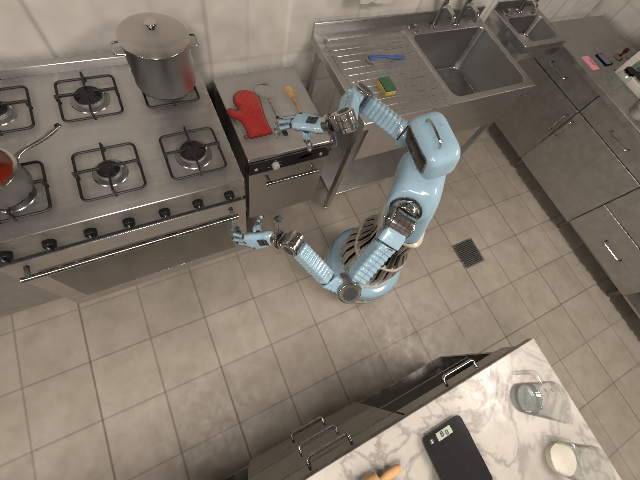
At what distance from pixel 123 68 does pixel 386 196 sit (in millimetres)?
1795

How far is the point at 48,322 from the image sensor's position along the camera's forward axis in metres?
1.695

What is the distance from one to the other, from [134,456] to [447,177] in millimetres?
2772

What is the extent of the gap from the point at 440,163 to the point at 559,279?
87.63 inches

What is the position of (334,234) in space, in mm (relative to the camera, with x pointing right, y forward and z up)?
(103, 2239, 39)

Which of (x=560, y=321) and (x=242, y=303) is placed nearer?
(x=242, y=303)

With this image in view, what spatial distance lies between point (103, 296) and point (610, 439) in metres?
3.295

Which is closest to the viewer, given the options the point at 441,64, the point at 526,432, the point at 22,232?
the point at 22,232

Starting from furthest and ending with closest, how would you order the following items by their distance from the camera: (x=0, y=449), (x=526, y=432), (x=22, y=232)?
(x=0, y=449) → (x=526, y=432) → (x=22, y=232)

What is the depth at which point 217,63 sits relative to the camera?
1581 mm

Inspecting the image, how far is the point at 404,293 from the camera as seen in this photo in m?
2.172

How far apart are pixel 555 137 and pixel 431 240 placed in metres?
1.255

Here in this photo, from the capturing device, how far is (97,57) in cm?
130.2

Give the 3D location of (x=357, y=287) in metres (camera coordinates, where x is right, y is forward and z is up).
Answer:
(0.140, 1.175, -0.177)

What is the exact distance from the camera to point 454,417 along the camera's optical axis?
1.076 m

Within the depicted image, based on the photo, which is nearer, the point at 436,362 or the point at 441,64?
the point at 436,362

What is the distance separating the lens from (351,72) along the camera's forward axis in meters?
1.607

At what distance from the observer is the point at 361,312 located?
2.060m

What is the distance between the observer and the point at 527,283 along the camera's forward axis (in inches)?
94.73

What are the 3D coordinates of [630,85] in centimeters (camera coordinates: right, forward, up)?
(207.1, 210.6, 103.1)

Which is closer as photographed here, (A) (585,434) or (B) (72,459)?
(A) (585,434)

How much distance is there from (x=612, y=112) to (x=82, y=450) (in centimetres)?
362.9

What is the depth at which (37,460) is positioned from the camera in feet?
4.847
